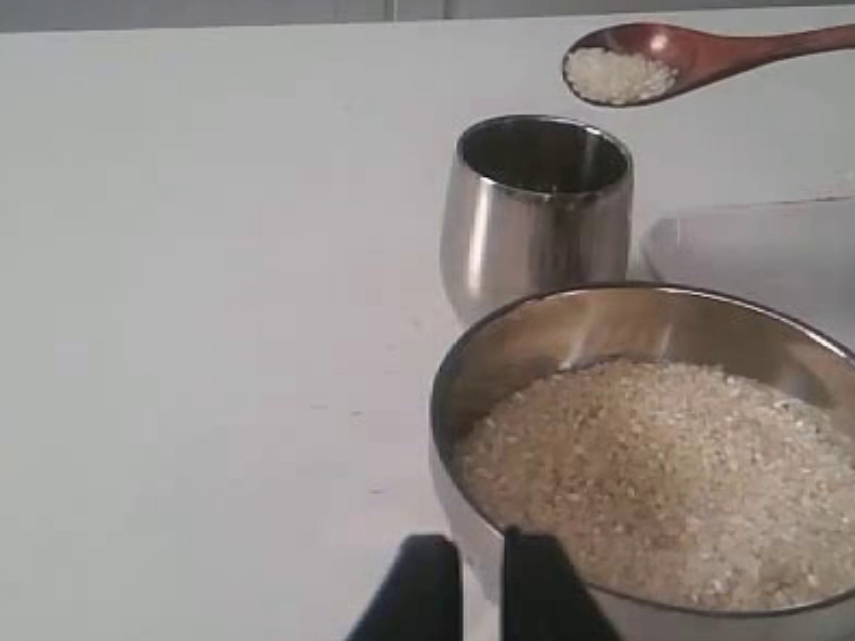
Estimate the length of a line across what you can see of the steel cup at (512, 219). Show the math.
Physical span ≈ 8.2 cm
Opposite edges: (442, 219), (630, 219)
Span in pixels = 630 - 442 = 188 px
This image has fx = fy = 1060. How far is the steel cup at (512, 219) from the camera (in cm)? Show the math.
Depth = focal length × physical span / span in pixels = 1060 × 8.2 / 188 = 46.2 cm
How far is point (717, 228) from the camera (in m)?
0.570
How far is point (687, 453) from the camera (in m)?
0.390
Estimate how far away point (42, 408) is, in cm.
44.5
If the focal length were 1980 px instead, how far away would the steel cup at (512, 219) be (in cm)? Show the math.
Depth = focal length × physical span / span in pixels = 1980 × 8.2 / 188 = 86.4 cm
